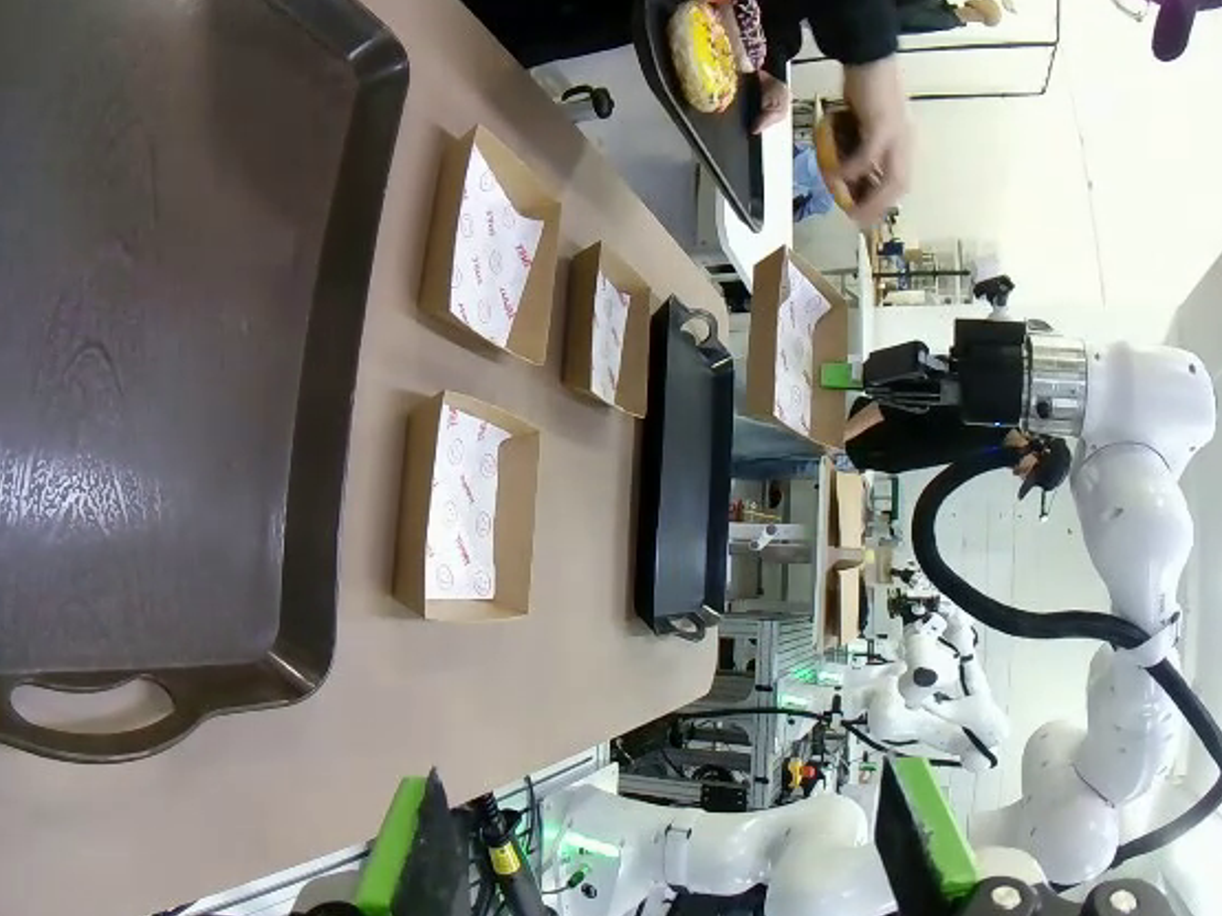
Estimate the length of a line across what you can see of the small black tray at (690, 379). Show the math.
Real size ≈ 40.7 cm
Opposite edges: (678, 632), (691, 311)
Size in the image = √((691 - 678)² + (632 - 311)²) = 321 px
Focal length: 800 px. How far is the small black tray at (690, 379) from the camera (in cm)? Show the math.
Distance from the camera = focal length × real size / size in the image = 800 × 40.7 / 321 = 101.4 cm
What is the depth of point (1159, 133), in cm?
413.4
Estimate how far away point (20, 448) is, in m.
0.232
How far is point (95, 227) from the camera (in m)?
0.254
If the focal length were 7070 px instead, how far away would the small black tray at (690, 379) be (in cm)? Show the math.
Distance from the camera = focal length × real size / size in the image = 7070 × 40.7 / 321 = 896.4 cm
